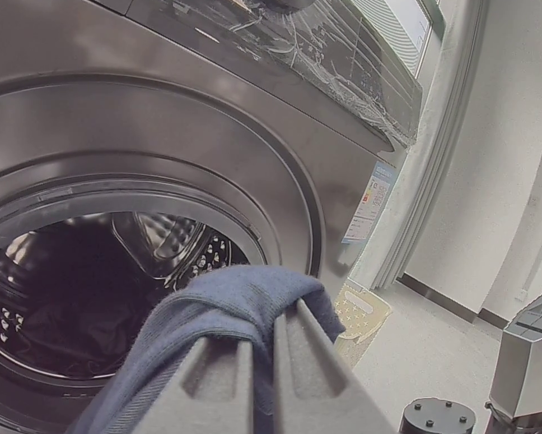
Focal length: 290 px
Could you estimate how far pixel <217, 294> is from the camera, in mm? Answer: 77 millimeters
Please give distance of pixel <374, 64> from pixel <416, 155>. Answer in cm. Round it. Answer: 172 centimeters
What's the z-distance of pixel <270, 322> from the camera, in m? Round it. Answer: 0.08 meters
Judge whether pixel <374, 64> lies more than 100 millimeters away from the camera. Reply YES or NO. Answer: YES
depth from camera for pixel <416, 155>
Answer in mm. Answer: 1748 millimeters
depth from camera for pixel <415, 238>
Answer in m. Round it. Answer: 2.16 meters
